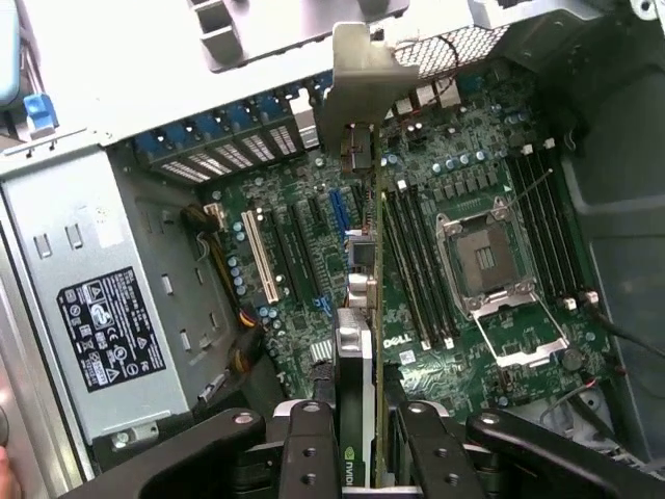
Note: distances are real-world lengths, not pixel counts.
<question>Estimate the distance that separates the point at (501,268) and the point at (237,86).</question>
<answer>The actual distance between the point at (501,268) and the point at (237,86) is close to 0.278 m.</answer>
<question>Between the point at (186,113) and the point at (237,349), which is further from where the shot was taken?</question>
<answer>Seen from the camera, of the point at (237,349) and the point at (186,113) the further one is the point at (237,349).</answer>
<question>Which of the point at (237,86) and the point at (158,82) is at the front, depth-wise?</question>
<answer>Measured from the camera, the closer of the point at (237,86) and the point at (158,82) is the point at (237,86).</answer>
<question>Depth estimate for the point at (501,268), please.</question>
<answer>As far as I can tell, the point at (501,268) is 0.377 m from the camera.</answer>
